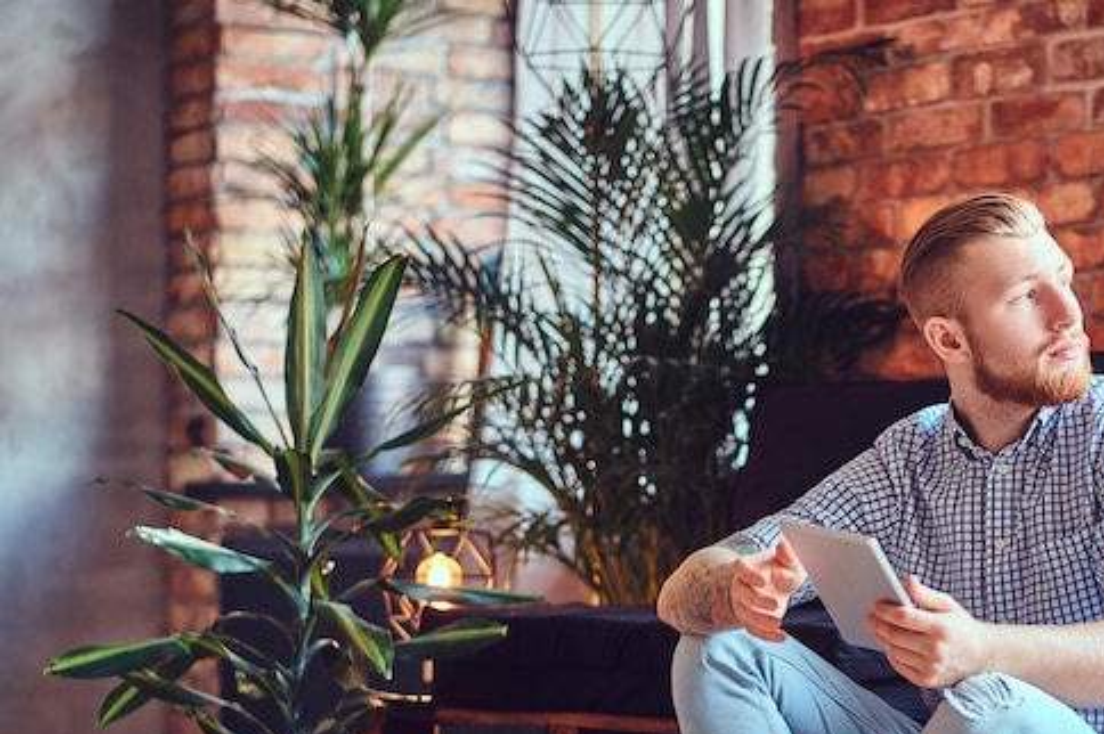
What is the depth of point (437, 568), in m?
5.371
